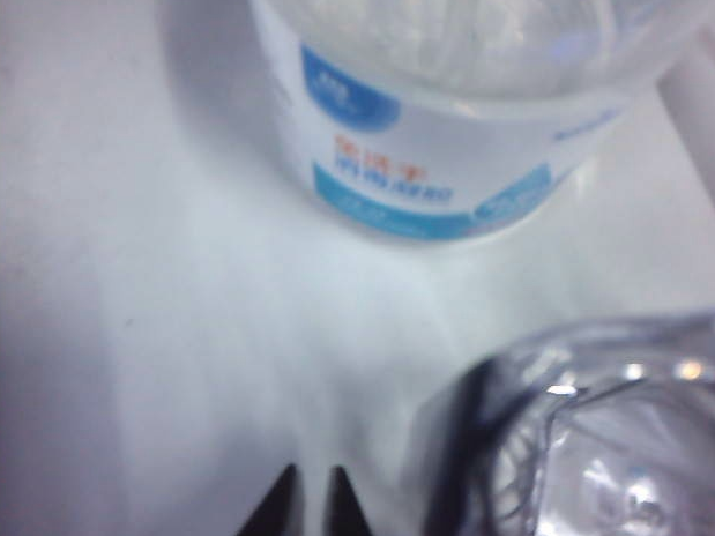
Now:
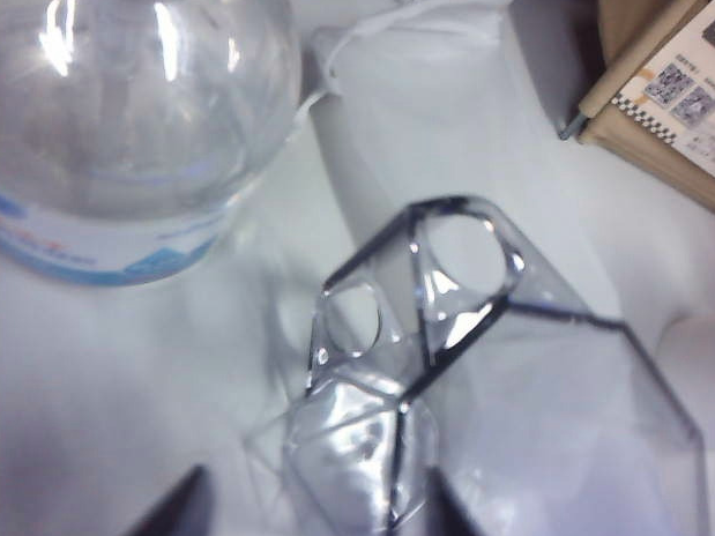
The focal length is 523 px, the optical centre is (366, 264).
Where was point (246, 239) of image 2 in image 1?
[590, 179]
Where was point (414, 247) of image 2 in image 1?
out of view
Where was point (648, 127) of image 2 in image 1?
out of view
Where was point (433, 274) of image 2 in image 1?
out of view
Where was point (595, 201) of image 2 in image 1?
out of view
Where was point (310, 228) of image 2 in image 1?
[672, 158]
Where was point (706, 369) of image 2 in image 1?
out of view
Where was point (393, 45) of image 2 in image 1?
out of view
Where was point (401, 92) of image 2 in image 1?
out of view
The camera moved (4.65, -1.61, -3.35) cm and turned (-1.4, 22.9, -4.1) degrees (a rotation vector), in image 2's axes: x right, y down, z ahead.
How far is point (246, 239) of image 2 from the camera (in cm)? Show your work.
In image 1: (590, 179)
Lens distortion: small
Without the rotation = (590, 179) rotated by (1.4, -22.9, 4.1) degrees = (375, 181)
Disparity in x = 375 − 246 = 129 px
Pixels from centre = 375 − 366 = 9 px
Depth = (focal length × move right − pixels from centre × move ahead) ÷ disparity = (523 × 4.65 − 9 × (-3.35)) ÷ 129 = (2431.95 − (-30.15)) ÷ 129 = 2462.1 ÷ 129 = 19.1 cm
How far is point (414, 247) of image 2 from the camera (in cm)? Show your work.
In image 1: out of view, so can't triangulate
Estimated depth ≈ 22.9 cm
